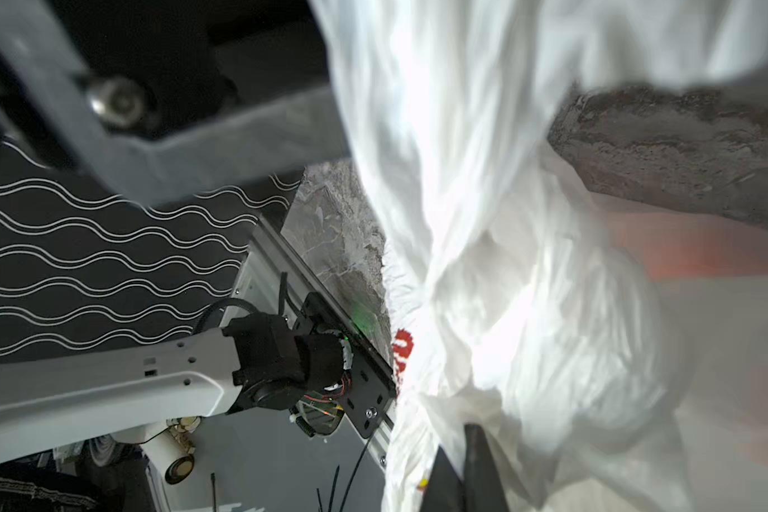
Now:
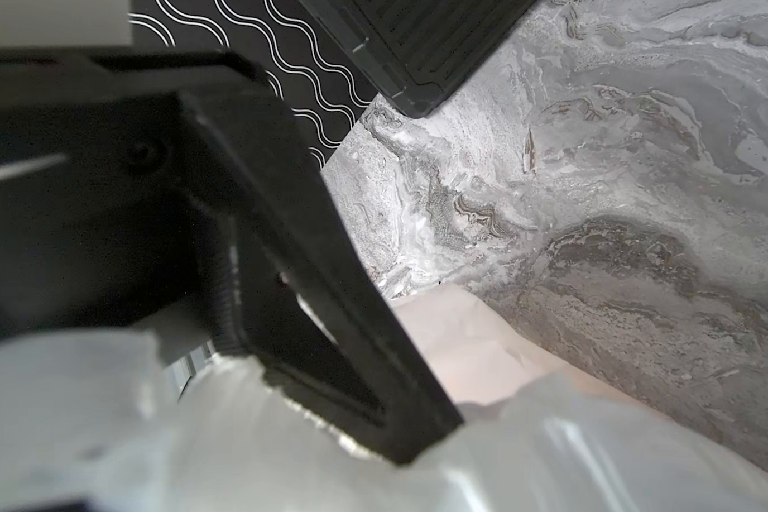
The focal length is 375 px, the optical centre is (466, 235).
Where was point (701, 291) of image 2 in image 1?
[722, 112]
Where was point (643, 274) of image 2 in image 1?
[667, 108]
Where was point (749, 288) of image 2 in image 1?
[767, 100]
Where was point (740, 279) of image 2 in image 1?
[758, 93]
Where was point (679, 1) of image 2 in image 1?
out of view
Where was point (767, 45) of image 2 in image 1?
out of view
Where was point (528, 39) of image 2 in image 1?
out of view
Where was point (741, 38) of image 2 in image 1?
out of view
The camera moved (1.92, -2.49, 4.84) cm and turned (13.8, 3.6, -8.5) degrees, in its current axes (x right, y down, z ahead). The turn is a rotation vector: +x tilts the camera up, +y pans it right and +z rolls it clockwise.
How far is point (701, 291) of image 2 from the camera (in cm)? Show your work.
In image 1: (722, 112)
Lens distortion: small, but non-square pixels can throw off triangulation
Depth by eye ≈ 27.1 cm
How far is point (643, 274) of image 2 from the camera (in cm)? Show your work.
In image 1: (667, 108)
Lens distortion: small, but non-square pixels can throw off triangulation
Depth by eye ≈ 29.3 cm
